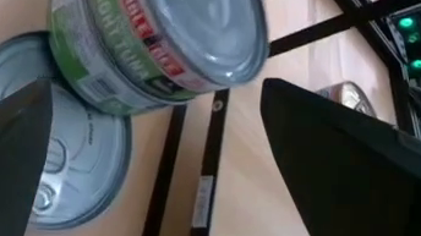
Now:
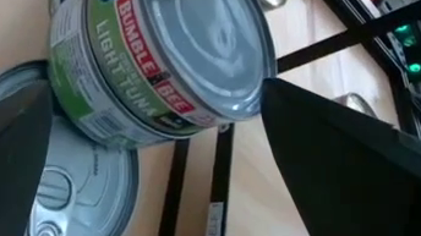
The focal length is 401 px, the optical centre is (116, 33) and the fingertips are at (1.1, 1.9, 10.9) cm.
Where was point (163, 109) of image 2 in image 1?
[156, 72]
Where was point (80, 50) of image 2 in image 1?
[79, 14]
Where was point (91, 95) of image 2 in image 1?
[88, 58]
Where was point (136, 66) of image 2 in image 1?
[131, 28]
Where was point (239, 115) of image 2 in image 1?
[230, 82]
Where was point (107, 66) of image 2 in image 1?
[104, 29]
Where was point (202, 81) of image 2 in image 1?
[195, 46]
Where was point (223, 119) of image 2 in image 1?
[213, 84]
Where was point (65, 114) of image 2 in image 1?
[63, 78]
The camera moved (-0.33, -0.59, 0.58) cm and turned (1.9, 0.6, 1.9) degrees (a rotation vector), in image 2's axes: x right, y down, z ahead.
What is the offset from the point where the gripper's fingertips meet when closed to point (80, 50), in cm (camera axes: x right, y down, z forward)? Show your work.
Match in image 1: (79, 14)
Lens distortion: small, but the point shifts too little to triangulate reliably
Depth ≈ 15.8 cm
Right of the camera = (x − centre x) × depth ÷ focal length = (80 − 116) × 15.8 ÷ 401 = -1.4 cm
Down from the camera = (y − centre y) × depth ÷ focal length = (50 − 33) × 15.8 ÷ 401 = 0.7 cm
From the fingertips = (right, down, depth) − fingertips = (-1.4, 0.7, 15.8) − (1.1, 1.9, 10.9) = (-2.5, -1.2, 4.9) cm
Between the fingers? no
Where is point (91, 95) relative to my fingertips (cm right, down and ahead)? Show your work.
Match in image 1: (88, 58)
Lens distortion: small, but the point shifts too little to triangulate reliably
Depth ≈ 15.8 cm
Right of the camera = (x − centre x) × depth ÷ focal length = (91 − 116) × 15.8 ÷ 401 = -1.0 cm
Down from the camera = (y − centre y) × depth ÷ focal length = (95 − 33) × 15.8 ÷ 401 = 2.4 cm
From the fingertips = (right, down, depth) − fingertips = (-1.0, 2.4, 15.8) − (1.1, 1.9, 10.9) = (-2.1, 0.5, 4.9) cm
Between the fingers? no
